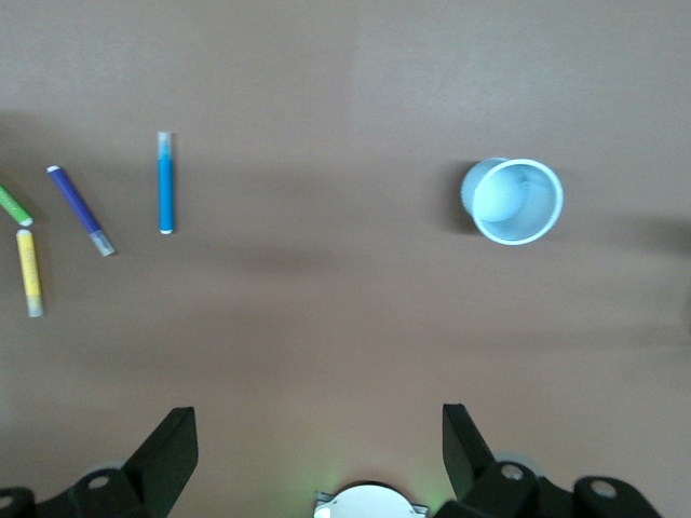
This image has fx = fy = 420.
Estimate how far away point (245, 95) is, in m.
0.504
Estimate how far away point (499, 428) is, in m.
0.624
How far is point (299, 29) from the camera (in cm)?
47.9
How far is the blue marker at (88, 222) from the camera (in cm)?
52.9
